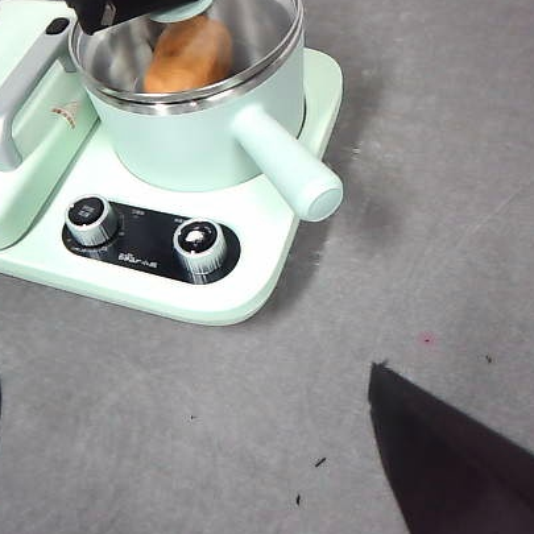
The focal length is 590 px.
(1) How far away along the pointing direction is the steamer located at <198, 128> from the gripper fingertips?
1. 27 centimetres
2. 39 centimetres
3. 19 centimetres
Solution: 1
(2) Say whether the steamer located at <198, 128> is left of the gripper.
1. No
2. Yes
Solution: 1
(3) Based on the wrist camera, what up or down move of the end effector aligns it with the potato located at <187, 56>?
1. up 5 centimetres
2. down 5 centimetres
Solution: 1
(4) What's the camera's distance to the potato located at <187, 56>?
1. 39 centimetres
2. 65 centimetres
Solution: 1
